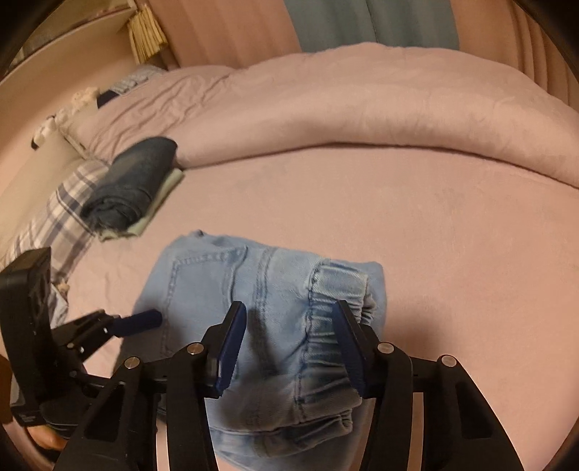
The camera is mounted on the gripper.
- estimated 3D distance, pixel (x=140, y=150) to pixel (x=430, y=141) (cm): 55
- distance from pixel (x=109, y=240) to pixel (x=273, y=96) (cm): 47
- pixel (x=112, y=284) vs pixel (x=273, y=96) closest: pixel (x=112, y=284)
